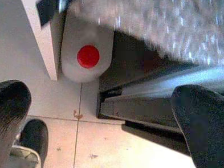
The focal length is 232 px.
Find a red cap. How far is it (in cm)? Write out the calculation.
Pixel: (87, 55)
Opposite edges: (78, 63), (98, 50)
Apparent size = √((98 - 78)² + (63 - 50)²) = 24 px
Actual size ≈ 4.8 cm
Distance from the camera = focal length · actual size / apparent size = 232 · 4.8 / 24 = 46.4 cm
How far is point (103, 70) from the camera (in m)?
0.505
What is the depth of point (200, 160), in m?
0.084
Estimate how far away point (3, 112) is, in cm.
7.8
